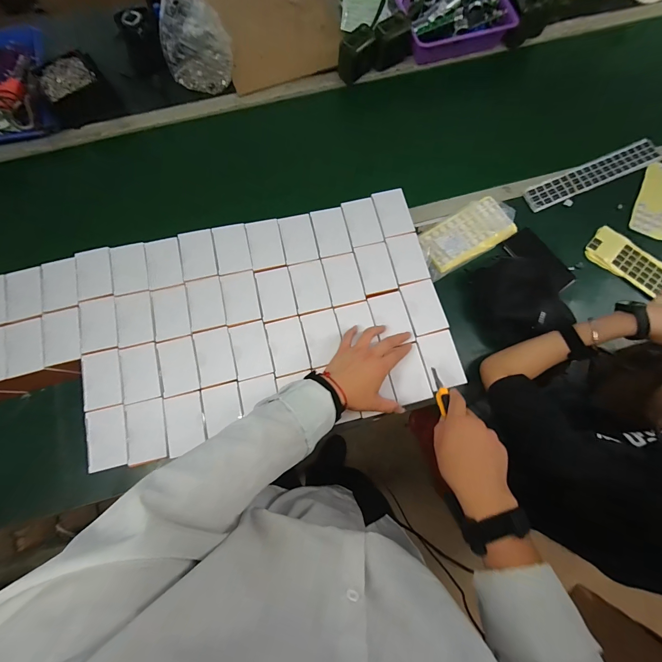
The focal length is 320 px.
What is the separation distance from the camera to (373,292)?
580 mm

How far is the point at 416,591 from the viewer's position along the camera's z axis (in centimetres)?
31.7

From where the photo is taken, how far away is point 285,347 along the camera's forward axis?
55.8 cm

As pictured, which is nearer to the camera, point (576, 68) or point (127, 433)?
point (127, 433)

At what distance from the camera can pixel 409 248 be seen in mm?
597

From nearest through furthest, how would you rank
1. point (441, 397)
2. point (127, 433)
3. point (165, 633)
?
1. point (165, 633)
2. point (441, 397)
3. point (127, 433)

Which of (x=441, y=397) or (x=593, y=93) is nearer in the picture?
(x=441, y=397)

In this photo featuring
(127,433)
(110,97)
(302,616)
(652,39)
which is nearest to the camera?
(302,616)

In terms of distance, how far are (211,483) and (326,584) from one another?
14.4 centimetres

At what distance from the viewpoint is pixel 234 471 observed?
310mm

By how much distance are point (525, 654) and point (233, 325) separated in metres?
0.55

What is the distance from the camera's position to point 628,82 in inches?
39.90

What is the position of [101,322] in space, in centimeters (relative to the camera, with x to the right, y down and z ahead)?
(-41.3, -1.5, 56.7)

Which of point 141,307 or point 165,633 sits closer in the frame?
point 165,633

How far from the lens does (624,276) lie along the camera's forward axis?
0.70 metres

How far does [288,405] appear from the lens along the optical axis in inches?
15.02

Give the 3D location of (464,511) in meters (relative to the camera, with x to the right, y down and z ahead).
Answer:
(0.149, 0.201, 0.351)

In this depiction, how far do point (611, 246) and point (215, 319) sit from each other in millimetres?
872

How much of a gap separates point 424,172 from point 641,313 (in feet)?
3.29

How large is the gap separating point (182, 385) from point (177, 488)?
0.30 m

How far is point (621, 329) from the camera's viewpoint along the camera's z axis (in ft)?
1.60

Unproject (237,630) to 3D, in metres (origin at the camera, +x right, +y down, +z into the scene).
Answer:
(-0.069, 0.219, 0.230)

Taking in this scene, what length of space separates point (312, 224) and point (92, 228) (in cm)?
99.0
